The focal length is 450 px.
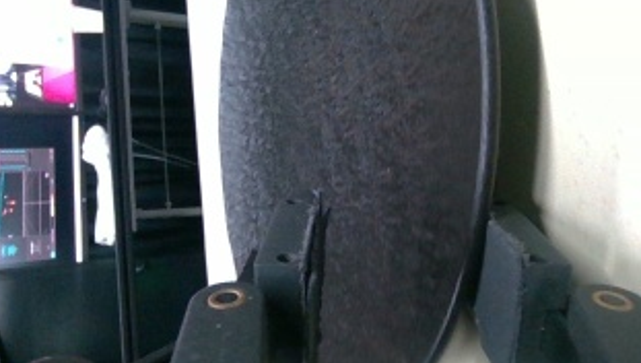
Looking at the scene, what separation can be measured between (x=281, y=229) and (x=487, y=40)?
0.182 ft

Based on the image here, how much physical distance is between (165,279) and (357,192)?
134.1 cm

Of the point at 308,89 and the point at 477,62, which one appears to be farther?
the point at 308,89

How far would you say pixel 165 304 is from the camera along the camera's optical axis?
4.470 ft

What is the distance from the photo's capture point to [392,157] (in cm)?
13.1

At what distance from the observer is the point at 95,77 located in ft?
5.446

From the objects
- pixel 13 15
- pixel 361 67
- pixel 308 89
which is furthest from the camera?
pixel 13 15

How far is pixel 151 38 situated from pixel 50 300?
107.3 centimetres

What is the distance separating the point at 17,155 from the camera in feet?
4.958

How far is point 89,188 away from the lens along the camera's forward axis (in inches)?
59.92

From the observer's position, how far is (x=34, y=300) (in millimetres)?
1336

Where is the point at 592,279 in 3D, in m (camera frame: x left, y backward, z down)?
(-0.058, -0.091, 0.021)

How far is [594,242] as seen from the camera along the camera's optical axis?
0.294 feet

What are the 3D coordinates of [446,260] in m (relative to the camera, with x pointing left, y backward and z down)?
(-0.028, -0.097, 0.018)

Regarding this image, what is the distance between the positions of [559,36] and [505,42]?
0.050ft

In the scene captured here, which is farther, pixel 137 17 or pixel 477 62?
pixel 137 17

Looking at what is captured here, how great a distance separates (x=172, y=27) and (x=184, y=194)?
699mm

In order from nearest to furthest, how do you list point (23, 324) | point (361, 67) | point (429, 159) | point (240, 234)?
point (429, 159)
point (361, 67)
point (240, 234)
point (23, 324)

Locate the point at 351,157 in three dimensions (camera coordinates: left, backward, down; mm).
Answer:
(-12, -166, -9)

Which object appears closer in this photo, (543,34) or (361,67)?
(543,34)

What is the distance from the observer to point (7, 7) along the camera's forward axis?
1.599 meters

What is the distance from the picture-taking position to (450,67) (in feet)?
0.318

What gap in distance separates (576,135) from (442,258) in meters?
0.039
